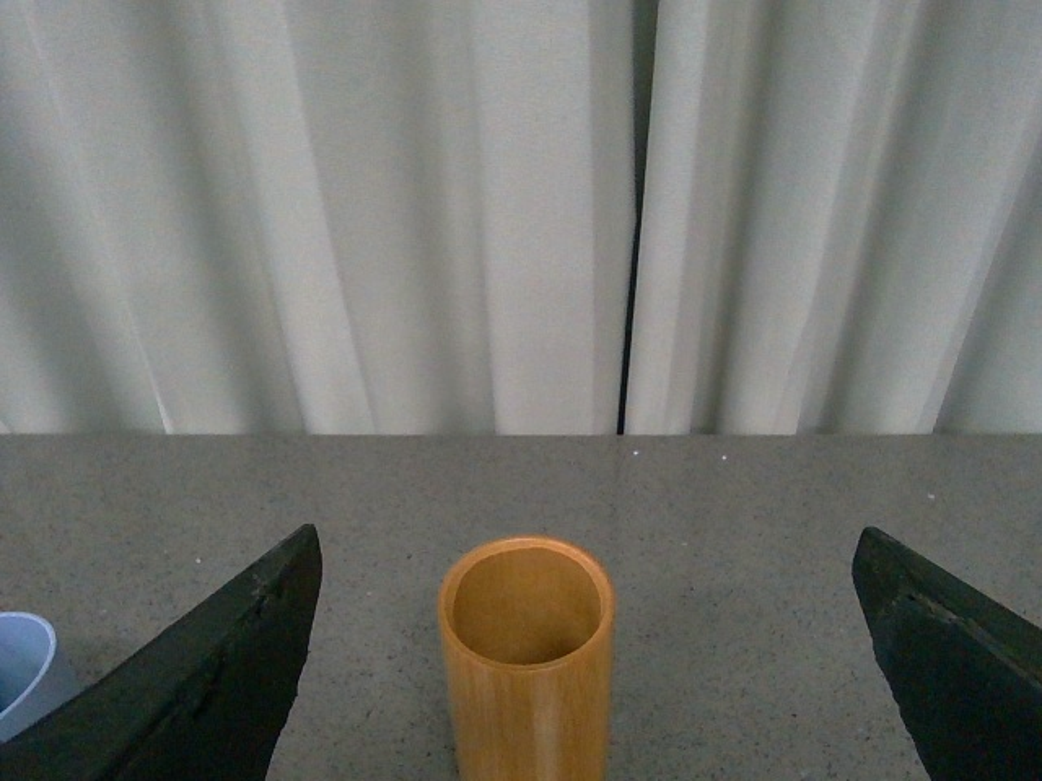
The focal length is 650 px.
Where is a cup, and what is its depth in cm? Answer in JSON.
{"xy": [526, 602], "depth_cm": 33.5}
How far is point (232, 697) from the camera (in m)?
0.08
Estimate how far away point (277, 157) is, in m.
0.51
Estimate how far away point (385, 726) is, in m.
0.38
